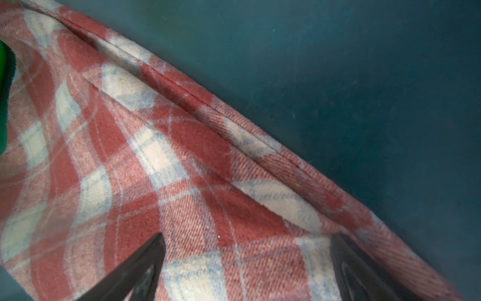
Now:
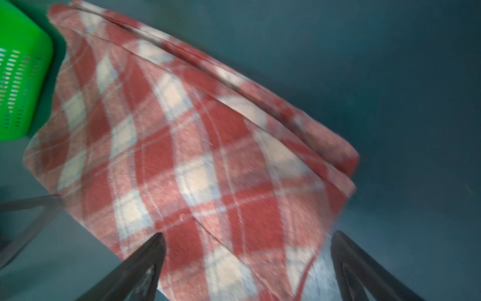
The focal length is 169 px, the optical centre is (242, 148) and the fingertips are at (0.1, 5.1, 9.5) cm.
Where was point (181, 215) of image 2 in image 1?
out of view
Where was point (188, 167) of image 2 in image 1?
[183, 270]
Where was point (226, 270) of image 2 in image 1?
out of view
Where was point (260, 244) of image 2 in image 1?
out of view
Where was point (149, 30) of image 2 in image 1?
[120, 45]
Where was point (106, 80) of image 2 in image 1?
[67, 115]
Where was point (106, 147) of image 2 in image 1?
[71, 207]
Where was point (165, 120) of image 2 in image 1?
[150, 184]
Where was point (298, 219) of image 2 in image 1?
out of view
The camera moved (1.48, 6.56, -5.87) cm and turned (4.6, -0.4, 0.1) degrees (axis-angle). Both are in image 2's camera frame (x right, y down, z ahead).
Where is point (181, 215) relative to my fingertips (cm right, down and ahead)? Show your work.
Same point in image 1: out of view, so can't triangulate
Depth by eye ≈ 16.9 cm
Right of the camera ≈ -6.1 cm
Down from the camera ≈ 6.3 cm
Offset = (right, down, depth) − fingertips = (-6.1, 6.3, 16.9) − (0.1, 5.1, 9.5) = (-6.2, 1.2, 7.4) cm
Is that point where the fingertips would close? no
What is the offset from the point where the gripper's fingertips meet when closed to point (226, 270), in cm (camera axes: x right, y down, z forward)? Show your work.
Same point in image 1: out of view, so can't triangulate
Depth by eye ≈ 15.0 cm
Right of the camera ≈ -1.4 cm
Down from the camera ≈ 10.1 cm
Offset = (right, down, depth) − fingertips = (-1.4, 10.1, 15.0) − (0.1, 5.1, 9.5) = (-1.5, 5.0, 5.5) cm
Is that point where the fingertips would close? no
